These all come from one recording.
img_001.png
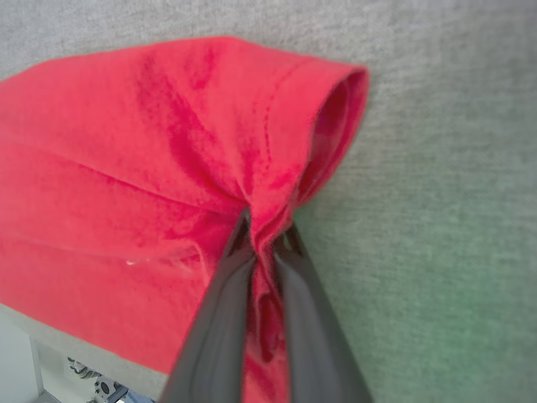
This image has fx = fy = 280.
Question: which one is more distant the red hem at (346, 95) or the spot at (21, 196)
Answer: the spot at (21, 196)

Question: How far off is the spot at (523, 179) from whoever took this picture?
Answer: 70 millimeters

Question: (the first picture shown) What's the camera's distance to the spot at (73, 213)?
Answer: 127 millimeters

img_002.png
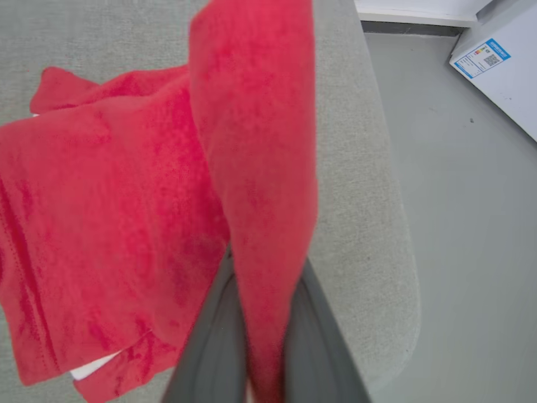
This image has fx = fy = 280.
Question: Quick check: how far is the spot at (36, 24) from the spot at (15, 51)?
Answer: 26 millimeters

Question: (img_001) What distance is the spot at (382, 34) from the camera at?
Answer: 75 millimeters

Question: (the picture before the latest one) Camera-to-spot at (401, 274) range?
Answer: 87 millimeters

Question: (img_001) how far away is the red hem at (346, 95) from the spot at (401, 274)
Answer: 57 millimeters

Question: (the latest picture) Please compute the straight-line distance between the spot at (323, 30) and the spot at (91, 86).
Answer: 206 millimeters

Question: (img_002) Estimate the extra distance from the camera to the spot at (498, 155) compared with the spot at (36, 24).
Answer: 583 millimeters

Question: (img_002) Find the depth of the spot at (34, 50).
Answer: 174 millimeters

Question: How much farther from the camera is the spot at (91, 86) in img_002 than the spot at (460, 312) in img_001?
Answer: 96 millimeters

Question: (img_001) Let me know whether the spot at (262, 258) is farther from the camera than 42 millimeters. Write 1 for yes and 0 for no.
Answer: 1

